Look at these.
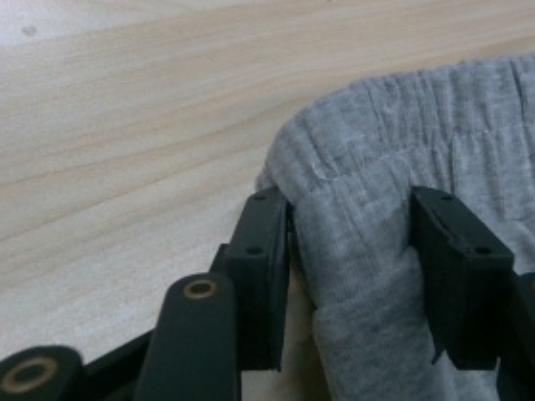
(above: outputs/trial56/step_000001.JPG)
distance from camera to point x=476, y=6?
18.8cm
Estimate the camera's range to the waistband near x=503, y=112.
15.8cm
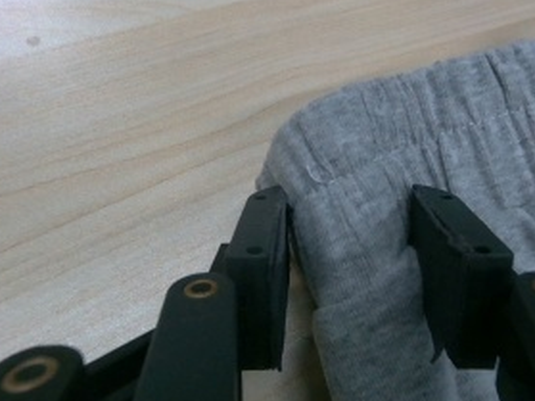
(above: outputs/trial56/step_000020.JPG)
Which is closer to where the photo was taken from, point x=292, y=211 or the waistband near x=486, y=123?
point x=292, y=211
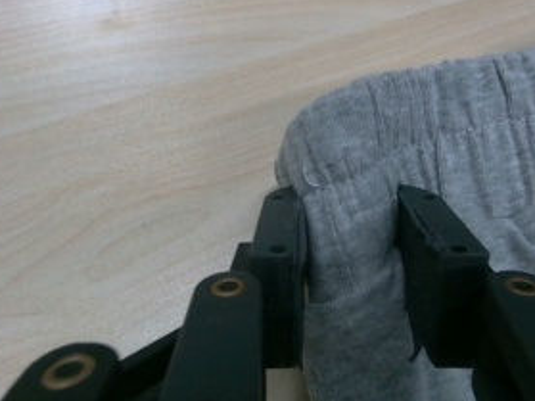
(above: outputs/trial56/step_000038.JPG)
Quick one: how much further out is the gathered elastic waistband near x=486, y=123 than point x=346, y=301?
4.8cm
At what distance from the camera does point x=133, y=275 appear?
12.4cm
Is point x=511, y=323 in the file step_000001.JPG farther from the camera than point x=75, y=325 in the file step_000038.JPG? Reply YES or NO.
NO
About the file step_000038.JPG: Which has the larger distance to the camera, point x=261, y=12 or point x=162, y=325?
point x=261, y=12
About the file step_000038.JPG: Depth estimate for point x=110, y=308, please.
12.0cm
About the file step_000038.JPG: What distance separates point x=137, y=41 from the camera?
15.4cm
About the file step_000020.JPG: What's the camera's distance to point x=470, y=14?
17.6cm
